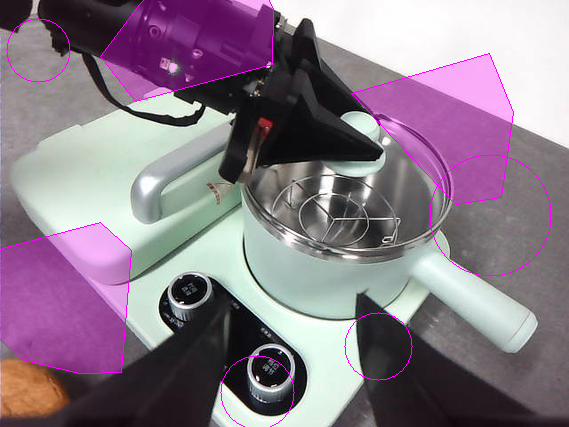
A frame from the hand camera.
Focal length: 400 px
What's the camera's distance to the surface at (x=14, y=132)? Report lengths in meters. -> 0.527
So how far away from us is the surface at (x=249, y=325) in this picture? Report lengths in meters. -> 0.312
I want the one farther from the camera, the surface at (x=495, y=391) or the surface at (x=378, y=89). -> surface at (x=378, y=89)
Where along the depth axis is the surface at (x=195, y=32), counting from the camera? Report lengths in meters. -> 0.219
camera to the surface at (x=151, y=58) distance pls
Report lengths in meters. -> 0.227
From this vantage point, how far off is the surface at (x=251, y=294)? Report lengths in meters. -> 0.331
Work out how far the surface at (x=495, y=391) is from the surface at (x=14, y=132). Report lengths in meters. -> 0.621
